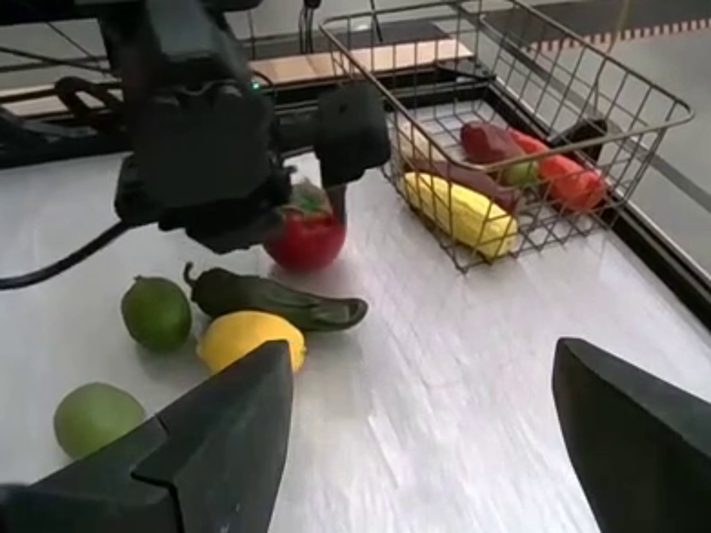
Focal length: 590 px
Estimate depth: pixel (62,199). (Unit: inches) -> 22.2 in.
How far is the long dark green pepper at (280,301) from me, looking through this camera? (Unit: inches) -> 16.7 in.
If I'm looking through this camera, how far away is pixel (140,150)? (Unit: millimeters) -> 247 mm.
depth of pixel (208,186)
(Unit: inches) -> 10.6 in.
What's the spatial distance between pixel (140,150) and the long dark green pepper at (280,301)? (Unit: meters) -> 0.194 m.
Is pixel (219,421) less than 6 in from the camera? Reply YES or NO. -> YES.
